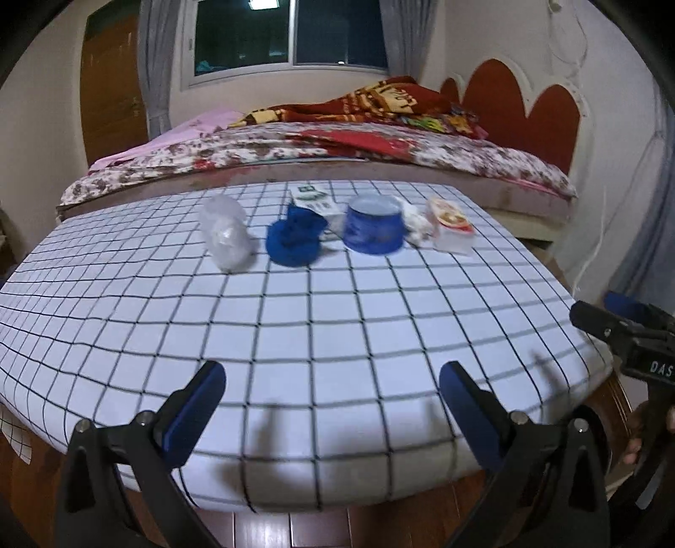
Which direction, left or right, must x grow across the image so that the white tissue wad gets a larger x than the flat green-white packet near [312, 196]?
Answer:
Right.
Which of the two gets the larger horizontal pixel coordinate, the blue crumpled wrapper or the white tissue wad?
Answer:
The white tissue wad.
